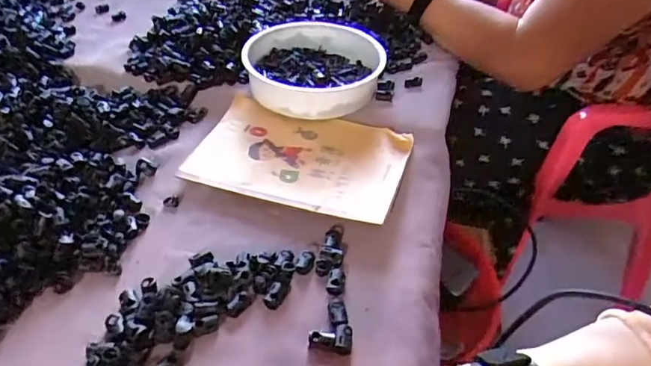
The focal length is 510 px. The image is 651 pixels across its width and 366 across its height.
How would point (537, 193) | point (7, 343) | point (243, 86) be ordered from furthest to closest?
point (537, 193) → point (243, 86) → point (7, 343)

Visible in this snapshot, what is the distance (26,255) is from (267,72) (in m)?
0.334

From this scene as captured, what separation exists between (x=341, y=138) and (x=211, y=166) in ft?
0.460

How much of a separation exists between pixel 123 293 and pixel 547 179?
0.621 metres

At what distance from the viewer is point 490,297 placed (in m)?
0.652

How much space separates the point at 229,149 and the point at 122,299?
192 millimetres

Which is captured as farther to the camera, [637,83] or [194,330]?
[637,83]

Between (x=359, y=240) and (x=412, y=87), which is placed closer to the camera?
(x=359, y=240)

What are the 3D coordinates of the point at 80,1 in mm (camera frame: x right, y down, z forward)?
(-376, -278, 756)

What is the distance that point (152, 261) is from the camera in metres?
0.434

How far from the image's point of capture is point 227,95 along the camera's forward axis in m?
0.593

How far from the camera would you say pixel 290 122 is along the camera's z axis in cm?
56.7

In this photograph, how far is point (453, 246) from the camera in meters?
0.676

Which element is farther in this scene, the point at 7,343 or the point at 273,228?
the point at 273,228

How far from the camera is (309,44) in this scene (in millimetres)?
659

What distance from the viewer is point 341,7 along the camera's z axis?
741 millimetres

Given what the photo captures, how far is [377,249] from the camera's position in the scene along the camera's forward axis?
17.67 inches

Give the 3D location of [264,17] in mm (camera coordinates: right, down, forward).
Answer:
(-84, -226, 688)

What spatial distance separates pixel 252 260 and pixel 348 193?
117 mm

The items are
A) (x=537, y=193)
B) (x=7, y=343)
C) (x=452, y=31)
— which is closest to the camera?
(x=7, y=343)

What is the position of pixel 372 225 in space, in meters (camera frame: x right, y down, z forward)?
(0.040, 0.037, 0.458)

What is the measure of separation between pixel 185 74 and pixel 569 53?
1.589 ft

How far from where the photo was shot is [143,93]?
597 mm
